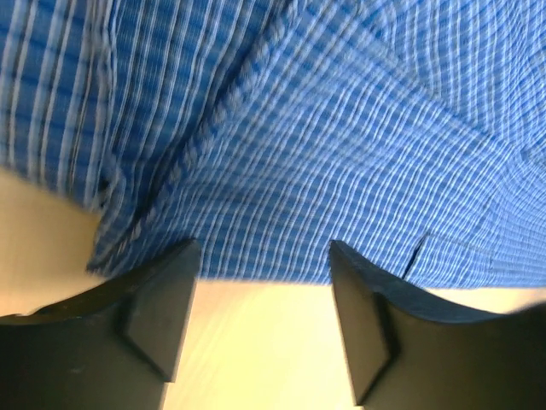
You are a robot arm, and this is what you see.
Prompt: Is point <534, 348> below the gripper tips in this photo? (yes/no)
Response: yes

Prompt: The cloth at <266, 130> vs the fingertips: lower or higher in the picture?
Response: higher

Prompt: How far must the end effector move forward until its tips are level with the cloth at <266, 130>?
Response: 2.7 centimetres

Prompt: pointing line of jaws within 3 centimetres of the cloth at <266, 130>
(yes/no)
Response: no

